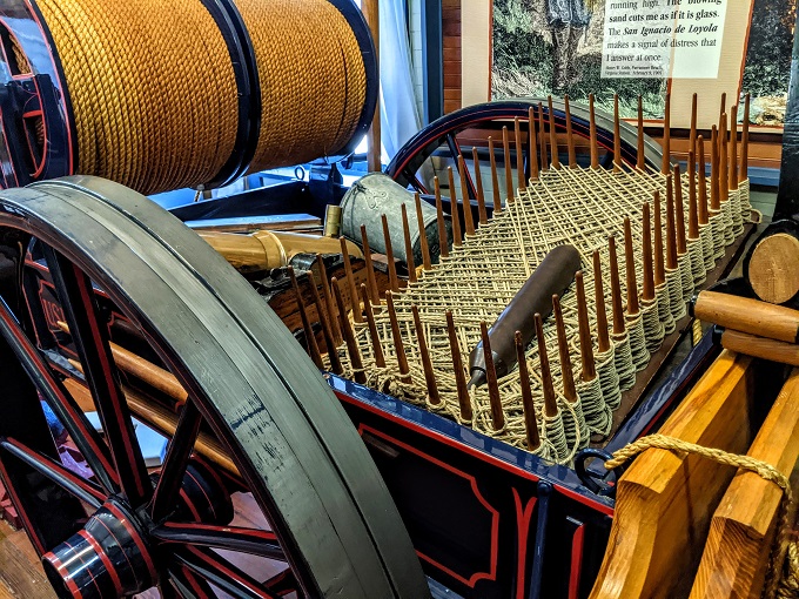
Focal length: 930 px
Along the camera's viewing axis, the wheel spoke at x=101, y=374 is 1.6 meters out.
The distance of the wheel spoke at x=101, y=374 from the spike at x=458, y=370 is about 0.6 meters.
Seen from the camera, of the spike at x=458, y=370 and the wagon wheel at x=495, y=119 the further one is the wagon wheel.
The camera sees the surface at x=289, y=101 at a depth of 3.0 meters.
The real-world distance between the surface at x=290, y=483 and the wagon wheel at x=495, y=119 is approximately 2.1 meters.
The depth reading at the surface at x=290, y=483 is 1.3 meters.
